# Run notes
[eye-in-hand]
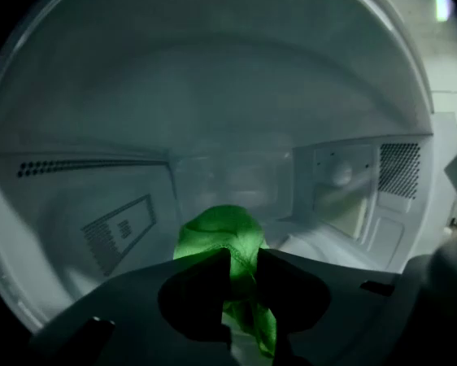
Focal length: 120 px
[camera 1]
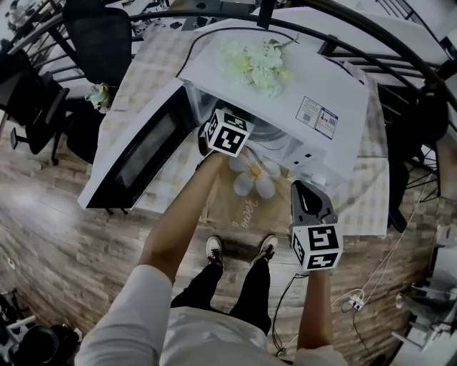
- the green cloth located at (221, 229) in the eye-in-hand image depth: 10cm
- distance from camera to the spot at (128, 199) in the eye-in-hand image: 14cm
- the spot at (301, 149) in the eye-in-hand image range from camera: 23cm
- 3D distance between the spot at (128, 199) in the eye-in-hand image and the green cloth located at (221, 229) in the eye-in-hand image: 13cm
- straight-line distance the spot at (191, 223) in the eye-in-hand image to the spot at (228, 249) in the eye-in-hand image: 4cm
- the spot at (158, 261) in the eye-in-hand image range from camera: 17cm
